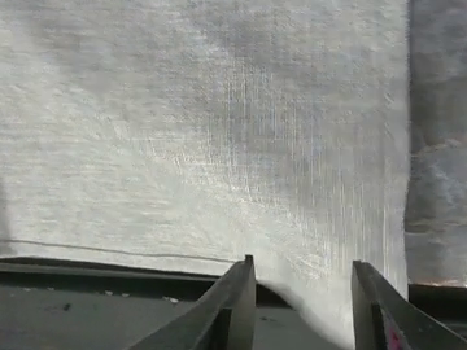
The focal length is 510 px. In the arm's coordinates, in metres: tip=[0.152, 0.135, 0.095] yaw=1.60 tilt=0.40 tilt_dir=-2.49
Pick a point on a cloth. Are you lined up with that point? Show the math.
Cloth: pixel (151, 77)
Going straight down, the gripper lands at: (351, 146)
Offset right in the image ≈ -0.089 m
Offset up in the image ≈ 0.026 m
Image right, in the arm's axes = (cos(yaw), sin(yaw)) = (cos(1.60), sin(1.60)) = (-0.029, 1.000)
Image up, in the arm's axes = (-sin(yaw), cos(yaw)) = (-1.000, -0.029)
Move = offset right × image right + offset up × image up = -0.089 × (-0.029, 1.000) + 0.026 × (-1.000, -0.029) = (-0.023, -0.090) m
Target = tip + move = (0.152, 0.135) + (-0.023, -0.090) = (0.129, 0.045) m
Distance to move = √((-0.023)² + (-0.090)²) = 0.093 m
Lined up (within 0.02 m)? 0.093 ≥ 0.02, so no
